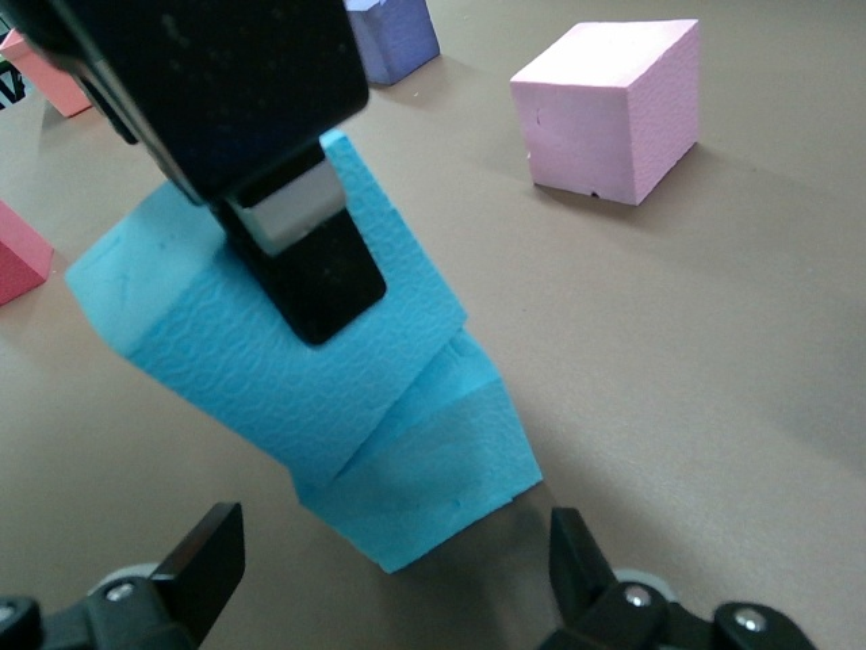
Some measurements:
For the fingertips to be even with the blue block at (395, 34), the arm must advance 317 mm.
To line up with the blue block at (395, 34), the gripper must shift left.
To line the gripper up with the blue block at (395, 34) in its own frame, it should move 21 mm left and 276 mm up.
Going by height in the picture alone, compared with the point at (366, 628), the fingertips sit higher.
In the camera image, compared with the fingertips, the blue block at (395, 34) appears higher.
